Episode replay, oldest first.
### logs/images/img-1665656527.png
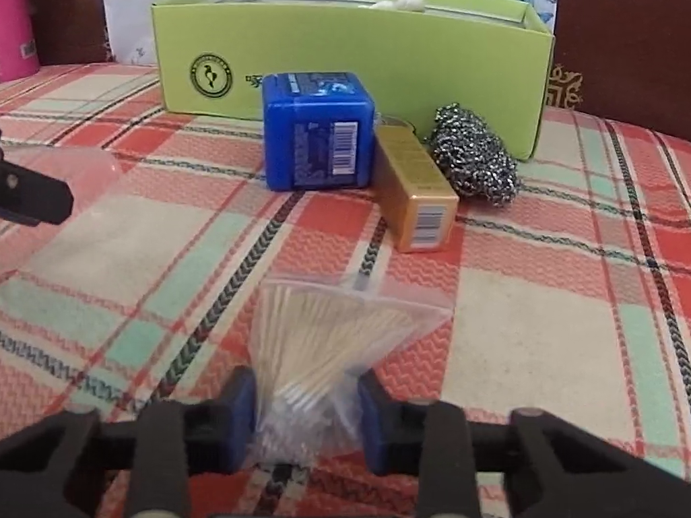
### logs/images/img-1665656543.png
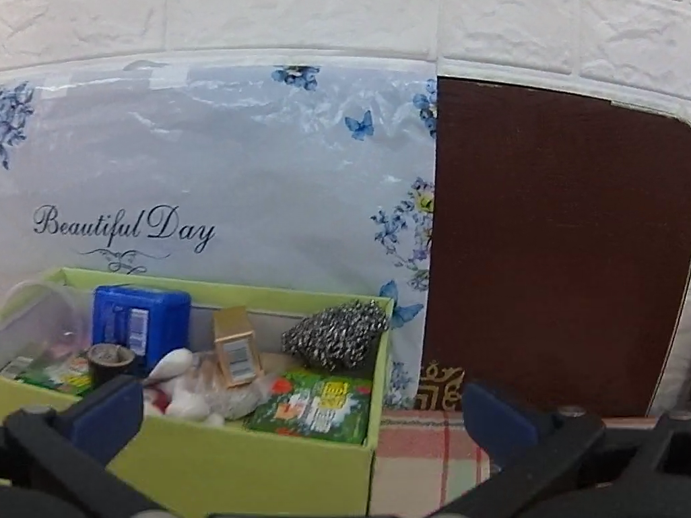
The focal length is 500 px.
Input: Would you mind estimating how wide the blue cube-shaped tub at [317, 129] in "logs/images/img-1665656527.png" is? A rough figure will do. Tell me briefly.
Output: It measures about 6 cm.
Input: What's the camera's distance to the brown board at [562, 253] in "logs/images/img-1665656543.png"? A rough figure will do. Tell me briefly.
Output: Estimated at 32 cm.
